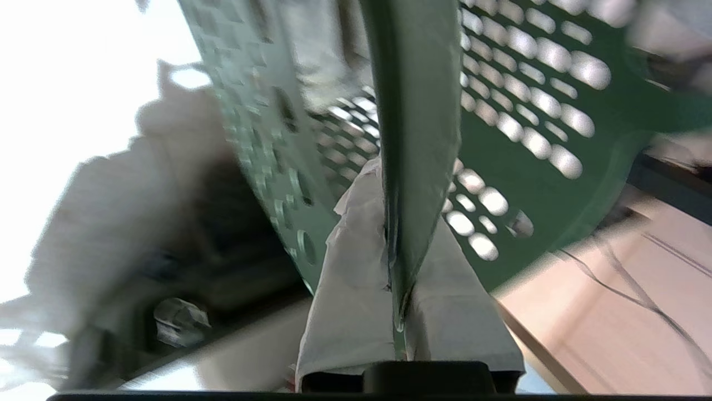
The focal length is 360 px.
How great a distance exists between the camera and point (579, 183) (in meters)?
0.23
